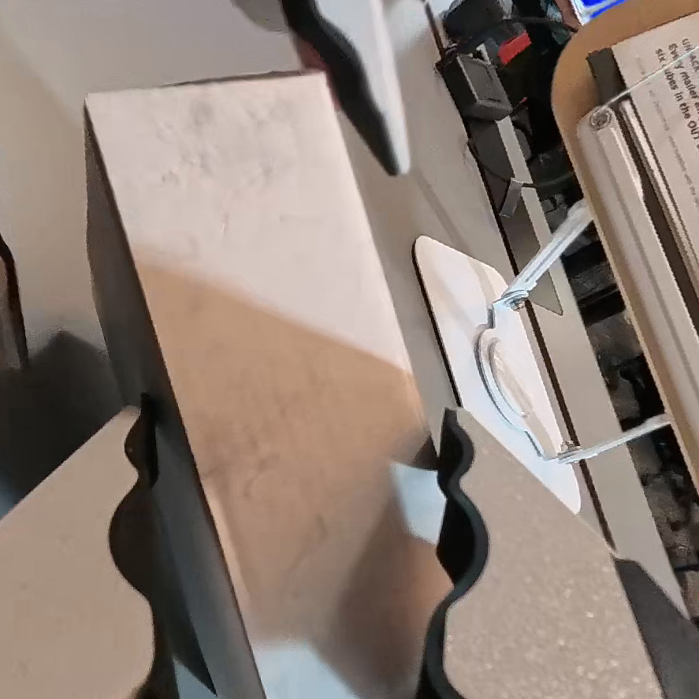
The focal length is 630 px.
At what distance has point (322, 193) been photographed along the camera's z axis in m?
0.142

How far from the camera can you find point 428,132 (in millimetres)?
616

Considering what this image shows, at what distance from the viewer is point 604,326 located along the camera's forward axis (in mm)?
3797

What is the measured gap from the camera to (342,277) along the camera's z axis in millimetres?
139

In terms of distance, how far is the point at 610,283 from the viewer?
2.808m

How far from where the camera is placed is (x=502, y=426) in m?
0.472

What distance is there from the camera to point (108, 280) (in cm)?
15.4

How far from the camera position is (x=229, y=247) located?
132 millimetres

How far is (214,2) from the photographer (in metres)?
0.409
